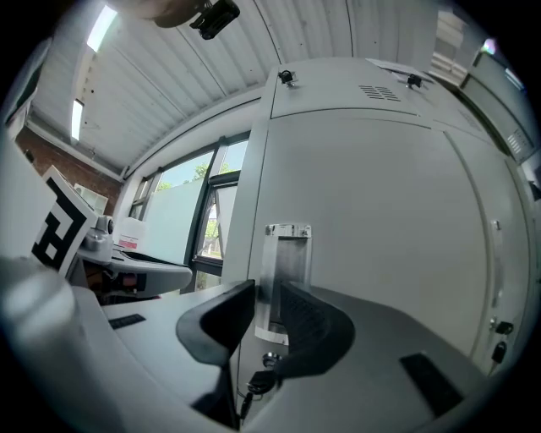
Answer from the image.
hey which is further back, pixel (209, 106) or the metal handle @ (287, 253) The more distant is pixel (209, 106).
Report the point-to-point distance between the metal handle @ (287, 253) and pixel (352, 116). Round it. About 20 cm, straight-line.
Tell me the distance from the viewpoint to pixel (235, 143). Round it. It's roughly 137 cm from the lens.
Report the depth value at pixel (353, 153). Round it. Somewhere near 12 cm.
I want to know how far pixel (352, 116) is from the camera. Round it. Roughly 13 cm from the viewpoint.
